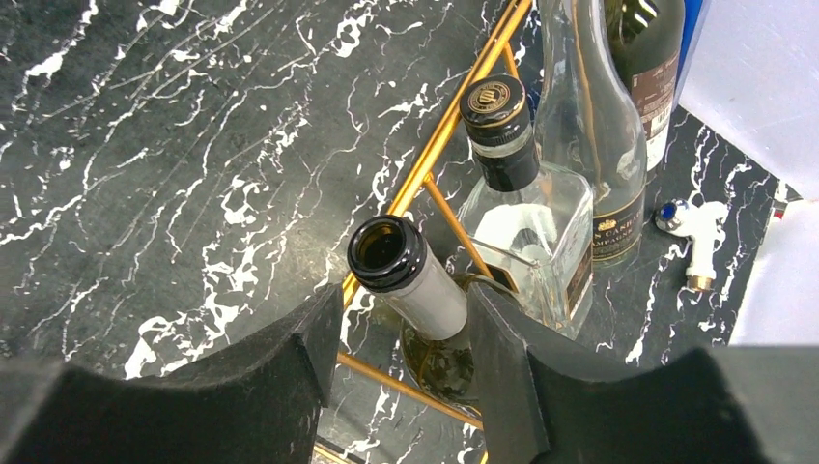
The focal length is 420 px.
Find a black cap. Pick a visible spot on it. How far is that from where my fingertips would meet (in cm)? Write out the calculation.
Where the fingertips would meet: pixel (404, 290), depth ≈ 14.9 cm
Black cap: pixel (493, 101), depth ≈ 18.0 cm
Ahead = object depth − fingertip depth = 18.0 − 14.9 = 3.1 cm
Right of the fingertips ≈ 3.7 cm
Down from the fingertips ≈ -7.7 cm
Straight-line distance = √(ahead² + right² + down²) = √(3.1² + 3.7² + (-7.7)²) = 9.1 cm
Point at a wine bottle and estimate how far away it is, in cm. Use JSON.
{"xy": [589, 135], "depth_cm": 27.0}
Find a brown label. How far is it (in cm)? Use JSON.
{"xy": [618, 226], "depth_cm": 33.1}
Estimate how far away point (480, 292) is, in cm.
12.9
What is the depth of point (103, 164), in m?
0.340
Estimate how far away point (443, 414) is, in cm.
38.3
